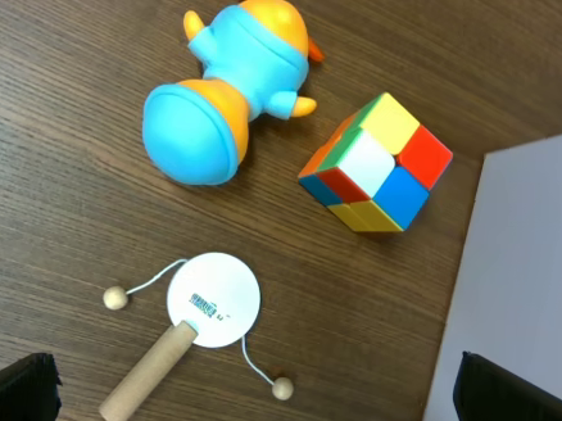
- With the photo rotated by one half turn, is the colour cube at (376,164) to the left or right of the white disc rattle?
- Left
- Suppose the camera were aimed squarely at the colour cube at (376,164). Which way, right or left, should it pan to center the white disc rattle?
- Left
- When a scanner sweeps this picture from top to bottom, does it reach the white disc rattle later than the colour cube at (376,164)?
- Yes
